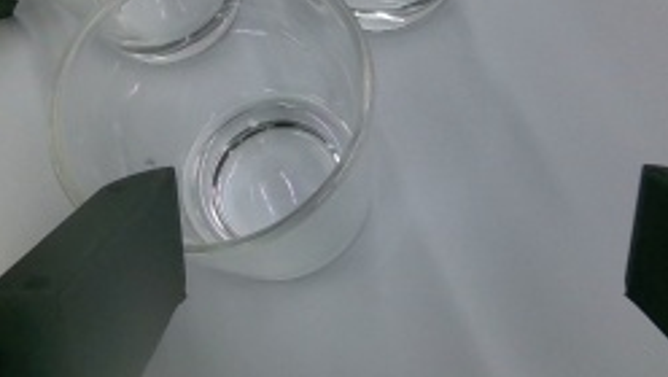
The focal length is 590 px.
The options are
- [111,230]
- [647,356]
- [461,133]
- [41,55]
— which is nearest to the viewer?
[111,230]

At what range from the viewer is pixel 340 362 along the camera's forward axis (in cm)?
19.3

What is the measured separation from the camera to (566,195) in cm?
19.9

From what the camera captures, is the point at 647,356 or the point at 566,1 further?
the point at 566,1

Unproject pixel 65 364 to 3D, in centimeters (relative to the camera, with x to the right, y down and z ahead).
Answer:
(-3.0, 2.0, 6.8)

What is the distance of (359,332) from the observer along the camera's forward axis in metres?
0.195

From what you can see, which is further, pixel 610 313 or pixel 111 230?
pixel 610 313

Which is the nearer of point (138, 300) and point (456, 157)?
point (138, 300)

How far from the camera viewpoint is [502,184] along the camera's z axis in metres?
0.203

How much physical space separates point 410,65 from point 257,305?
10.3 centimetres

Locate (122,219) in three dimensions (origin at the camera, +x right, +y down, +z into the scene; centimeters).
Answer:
(-2.9, 0.4, 8.0)

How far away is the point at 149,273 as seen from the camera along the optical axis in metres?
0.088

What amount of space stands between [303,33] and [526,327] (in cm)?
13.5

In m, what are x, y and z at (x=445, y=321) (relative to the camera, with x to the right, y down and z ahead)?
(0.037, 0.043, 0.192)

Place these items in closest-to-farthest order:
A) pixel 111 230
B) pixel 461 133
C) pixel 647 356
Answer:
1. pixel 111 230
2. pixel 647 356
3. pixel 461 133

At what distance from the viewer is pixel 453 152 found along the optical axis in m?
0.208

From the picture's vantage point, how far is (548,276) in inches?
7.58

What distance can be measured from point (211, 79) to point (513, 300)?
13.6 centimetres

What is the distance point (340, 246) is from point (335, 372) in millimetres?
41

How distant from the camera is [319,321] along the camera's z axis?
19.7 cm

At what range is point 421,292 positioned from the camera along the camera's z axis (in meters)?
0.196

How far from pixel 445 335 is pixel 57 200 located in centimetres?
14.8

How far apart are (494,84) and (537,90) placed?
16mm
